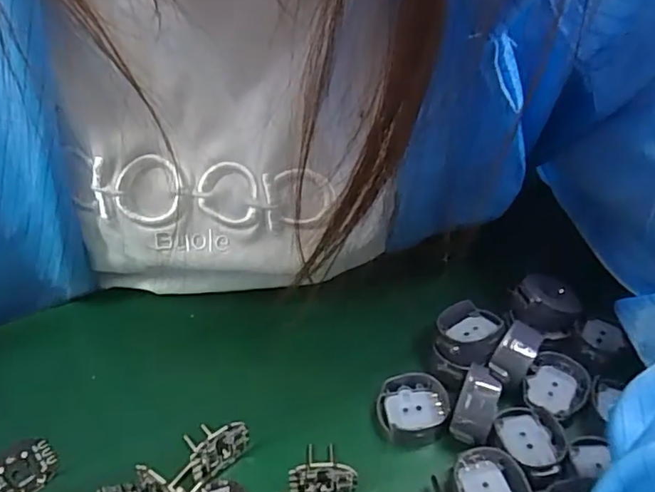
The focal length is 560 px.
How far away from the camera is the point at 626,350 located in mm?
242

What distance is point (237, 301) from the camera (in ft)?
0.884

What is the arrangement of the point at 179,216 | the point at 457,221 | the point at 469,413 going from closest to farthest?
the point at 469,413, the point at 179,216, the point at 457,221

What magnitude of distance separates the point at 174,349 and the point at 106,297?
0.153 ft

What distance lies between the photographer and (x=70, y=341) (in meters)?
0.270

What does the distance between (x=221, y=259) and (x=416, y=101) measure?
119 mm

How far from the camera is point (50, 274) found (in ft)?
0.828

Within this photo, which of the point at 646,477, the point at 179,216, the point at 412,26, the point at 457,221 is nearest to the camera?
the point at 646,477

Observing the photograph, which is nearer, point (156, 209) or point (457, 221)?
point (156, 209)

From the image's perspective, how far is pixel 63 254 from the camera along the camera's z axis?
24.0cm

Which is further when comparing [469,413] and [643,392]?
[469,413]

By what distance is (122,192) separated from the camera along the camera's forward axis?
21.9 cm

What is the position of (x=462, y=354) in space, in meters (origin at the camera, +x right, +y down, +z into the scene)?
(0.055, 0.044, 0.229)

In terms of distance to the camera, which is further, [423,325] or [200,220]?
[423,325]

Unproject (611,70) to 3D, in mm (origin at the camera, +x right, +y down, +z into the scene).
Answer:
(96, -59, 190)

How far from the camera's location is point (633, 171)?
205 millimetres

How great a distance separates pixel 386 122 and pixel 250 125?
68 mm

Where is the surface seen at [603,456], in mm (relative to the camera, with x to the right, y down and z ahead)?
(102, 78, 208)

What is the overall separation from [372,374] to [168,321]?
10.1 cm

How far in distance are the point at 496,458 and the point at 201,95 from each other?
0.173 meters

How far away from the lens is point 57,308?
0.274m

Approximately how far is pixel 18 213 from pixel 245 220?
9.0 centimetres

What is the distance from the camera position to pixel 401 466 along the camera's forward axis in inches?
8.51
